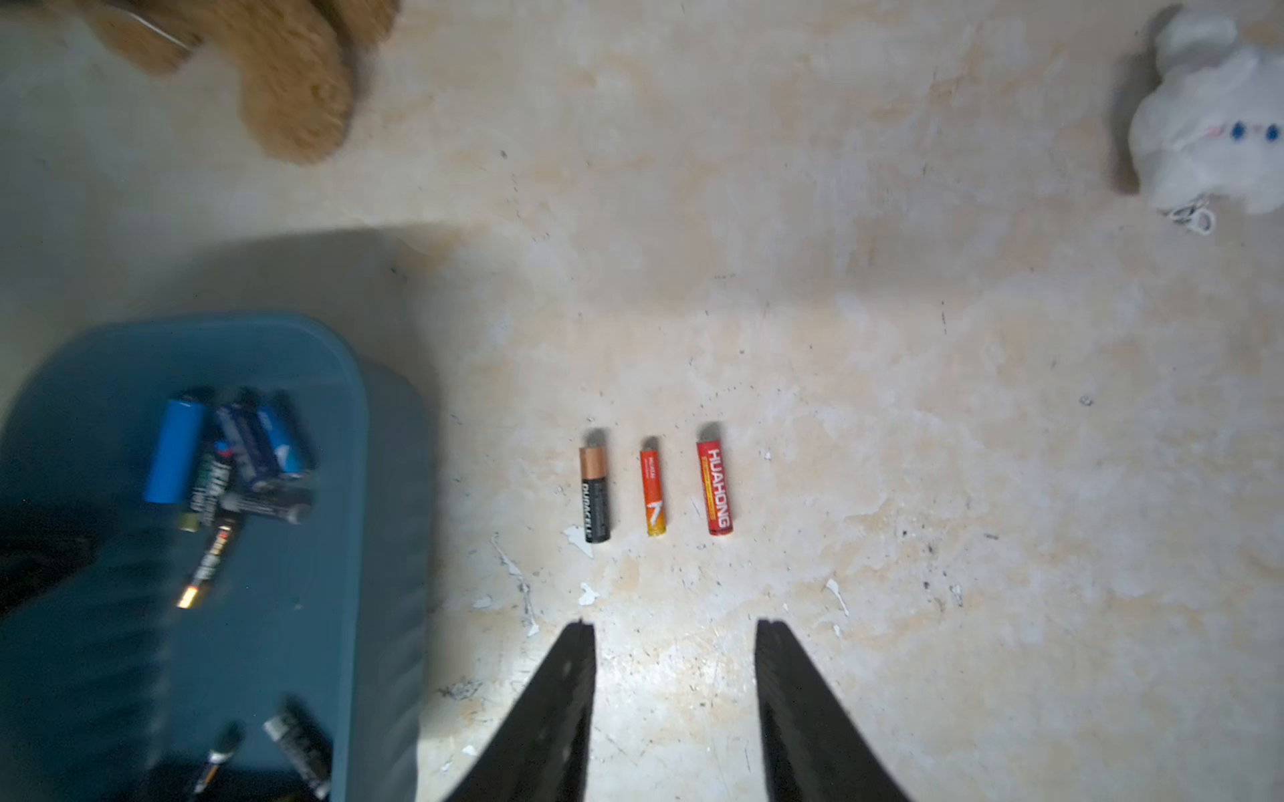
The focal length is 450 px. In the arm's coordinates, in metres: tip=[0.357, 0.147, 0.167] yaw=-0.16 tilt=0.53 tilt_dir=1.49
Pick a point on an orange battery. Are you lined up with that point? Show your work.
Orange battery: at (653, 494)
Where the gripper would land: (676, 513)
Gap right in the picture ≈ -0.013 m
Gap up in the picture ≈ 0.010 m
Picture right, in the arm's axes = (cos(yaw), sin(yaw)) = (cos(-0.16), sin(-0.16)) = (0.987, -0.159)
Picture up, in the arm's axes = (-sin(yaw), cos(yaw)) = (0.159, 0.987)
Move = gap right * picture right + gap up * picture up = -0.013 * (0.987, -0.159) + 0.010 * (0.159, 0.987) = (-0.011, 0.012) m
Target = tip + move = (0.357, 0.147) + (-0.011, 0.012) = (0.346, 0.159) m
Length of the move = sqrt((-0.011)^2 + 0.012^2) = 0.016 m
Lined up (within 0.02 m)? 0.016 < 0.02, so yes
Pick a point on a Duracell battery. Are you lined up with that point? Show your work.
Duracell battery: at (595, 452)
Where the gripper would land: (676, 513)
Gap right in the picture ≈ -0.043 m
Gap up in the picture ≈ 0.030 m
Picture right, in the arm's axes = (cos(yaw), sin(yaw)) = (cos(-0.16), sin(-0.16)) = (0.987, -0.159)
Picture up, in the arm's axes = (-sin(yaw), cos(yaw)) = (0.159, 0.987)
Move = gap right * picture right + gap up * picture up = -0.043 * (0.987, -0.159) + 0.030 * (0.159, 0.987) = (-0.038, 0.036) m
Target = tip + move = (0.357, 0.147) + (-0.038, 0.036) = (0.319, 0.183) m
Length of the move = sqrt((-0.038)^2 + 0.036^2) = 0.052 m
Lined up (within 0.02 m)? 0.052 >= 0.02, so no
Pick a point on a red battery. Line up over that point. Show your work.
Red battery: at (711, 449)
Where the gripper would land: (676, 513)
Gap right in the picture ≈ 0.018 m
Gap up in the picture ≈ 0.033 m
Picture right, in the arm's axes = (cos(yaw), sin(yaw)) = (cos(-0.16), sin(-0.16)) = (0.987, -0.159)
Picture up, in the arm's axes = (-sin(yaw), cos(yaw)) = (0.159, 0.987)
Move = gap right * picture right + gap up * picture up = 0.018 * (0.987, -0.159) + 0.033 * (0.159, 0.987) = (0.023, 0.030) m
Target = tip + move = (0.357, 0.147) + (0.023, 0.030) = (0.380, 0.177) m
Length of the move = sqrt(0.023^2 + 0.030^2) = 0.038 m
Lined up before moving (within 0.02 m)? 0.038 >= 0.02, so no
